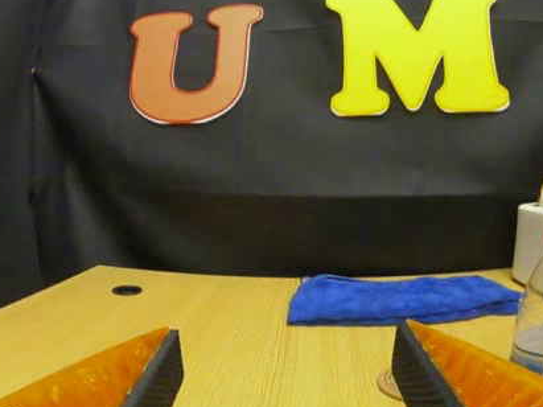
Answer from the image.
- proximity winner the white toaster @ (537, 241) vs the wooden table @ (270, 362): The wooden table
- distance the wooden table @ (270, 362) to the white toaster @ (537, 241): 44.3 cm
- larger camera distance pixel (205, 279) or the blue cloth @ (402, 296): Pixel (205, 279)
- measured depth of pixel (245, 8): 74.1 cm
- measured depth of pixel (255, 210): 72.1 cm
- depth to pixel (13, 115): 77.6 cm
